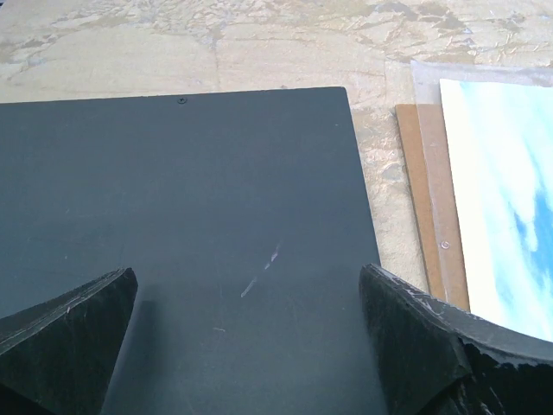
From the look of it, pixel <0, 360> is 7.0 cm from the camera.
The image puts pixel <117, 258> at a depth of 16.7 cm.
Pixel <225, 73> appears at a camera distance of 30.5 cm.
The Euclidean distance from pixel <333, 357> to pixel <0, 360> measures 10.9 cm.
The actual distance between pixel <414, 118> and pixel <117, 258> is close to 21.7 cm.
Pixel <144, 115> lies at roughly 21.7 cm from the camera.
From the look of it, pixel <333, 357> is 14.3 cm from the camera.
